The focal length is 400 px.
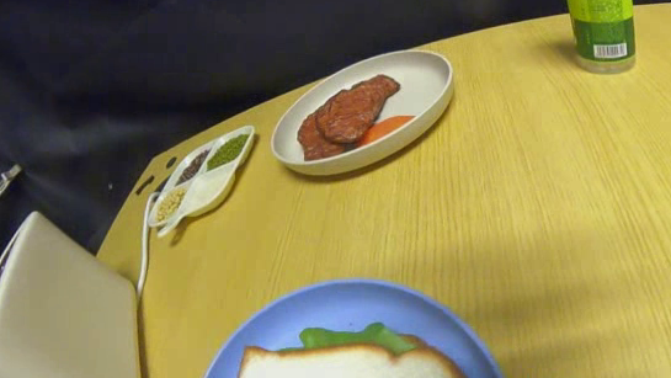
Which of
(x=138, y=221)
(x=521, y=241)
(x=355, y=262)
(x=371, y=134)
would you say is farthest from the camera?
(x=138, y=221)

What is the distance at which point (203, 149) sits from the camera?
0.588 m

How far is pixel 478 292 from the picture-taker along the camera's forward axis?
8.56 inches

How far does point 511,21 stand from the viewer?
0.516 meters

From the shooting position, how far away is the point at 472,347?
0.169 meters

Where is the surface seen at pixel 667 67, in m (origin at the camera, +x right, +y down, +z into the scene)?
(0.299, -0.152, 0.274)

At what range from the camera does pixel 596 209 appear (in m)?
0.214

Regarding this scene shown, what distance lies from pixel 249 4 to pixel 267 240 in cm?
42.8

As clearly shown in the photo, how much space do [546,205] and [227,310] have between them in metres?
0.267

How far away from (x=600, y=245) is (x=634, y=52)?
247 millimetres

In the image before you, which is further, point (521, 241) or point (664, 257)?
point (521, 241)

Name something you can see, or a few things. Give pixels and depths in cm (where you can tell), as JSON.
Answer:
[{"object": "blue plate", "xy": [345, 301], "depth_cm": 23.4}, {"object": "round wooden table", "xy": [660, 195], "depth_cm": 19.4}, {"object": "cream toaster", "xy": [58, 344]}]

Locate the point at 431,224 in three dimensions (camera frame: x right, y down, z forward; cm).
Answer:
(6.7, 2.9, 27.8)

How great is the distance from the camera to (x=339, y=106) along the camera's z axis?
42.2cm

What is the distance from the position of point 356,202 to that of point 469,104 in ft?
0.522

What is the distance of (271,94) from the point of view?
0.675m

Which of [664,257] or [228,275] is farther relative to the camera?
[228,275]

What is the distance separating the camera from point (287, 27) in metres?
0.580
